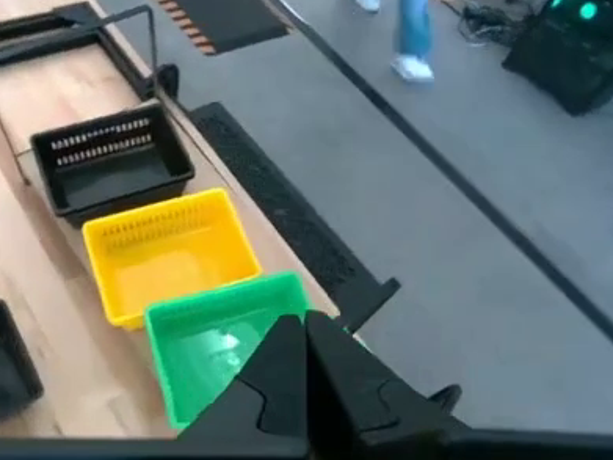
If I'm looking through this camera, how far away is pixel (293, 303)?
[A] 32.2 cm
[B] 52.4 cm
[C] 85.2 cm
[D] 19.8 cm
[B] 52.4 cm
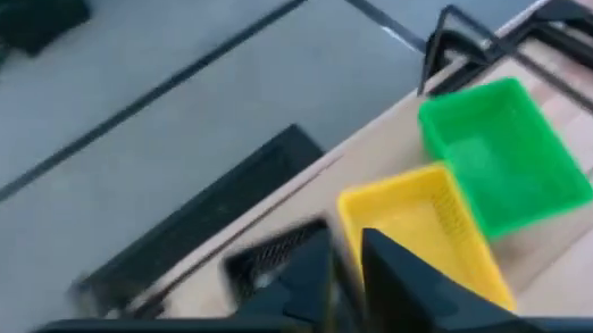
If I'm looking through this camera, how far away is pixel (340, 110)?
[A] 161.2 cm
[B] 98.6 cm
[A] 161.2 cm
